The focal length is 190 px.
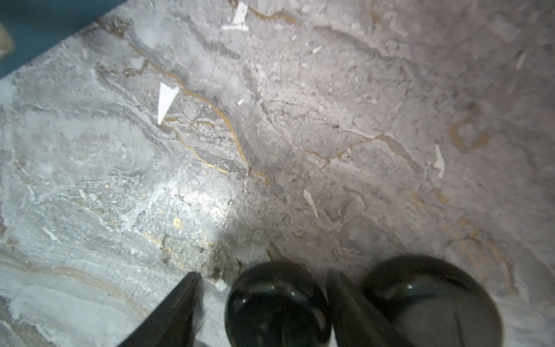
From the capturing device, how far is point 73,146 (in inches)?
4.23

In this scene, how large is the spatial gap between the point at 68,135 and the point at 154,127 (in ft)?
0.17

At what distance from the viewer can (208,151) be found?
9.6 centimetres

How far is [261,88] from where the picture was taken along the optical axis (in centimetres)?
8.7

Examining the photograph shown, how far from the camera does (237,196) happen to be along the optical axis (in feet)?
0.32

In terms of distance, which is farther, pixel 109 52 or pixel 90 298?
pixel 90 298

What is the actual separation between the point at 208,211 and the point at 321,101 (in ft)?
0.24

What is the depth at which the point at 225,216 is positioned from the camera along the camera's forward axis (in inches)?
3.93

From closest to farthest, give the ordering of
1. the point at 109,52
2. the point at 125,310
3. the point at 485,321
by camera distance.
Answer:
the point at 485,321
the point at 109,52
the point at 125,310

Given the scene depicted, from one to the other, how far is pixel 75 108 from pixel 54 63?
0.91 inches

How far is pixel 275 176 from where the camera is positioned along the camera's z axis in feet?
0.30

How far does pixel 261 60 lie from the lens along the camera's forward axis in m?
0.09

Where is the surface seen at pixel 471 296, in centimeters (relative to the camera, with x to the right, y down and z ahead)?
(7.5, 4.3, 7.1)

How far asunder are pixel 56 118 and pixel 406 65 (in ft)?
0.57

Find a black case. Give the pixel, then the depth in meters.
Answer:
(277, 303), 0.081 meters

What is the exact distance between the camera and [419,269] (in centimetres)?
7.7

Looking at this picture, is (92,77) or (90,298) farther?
(90,298)

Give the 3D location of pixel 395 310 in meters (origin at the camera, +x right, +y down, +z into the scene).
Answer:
(0.049, 0.050, 0.074)
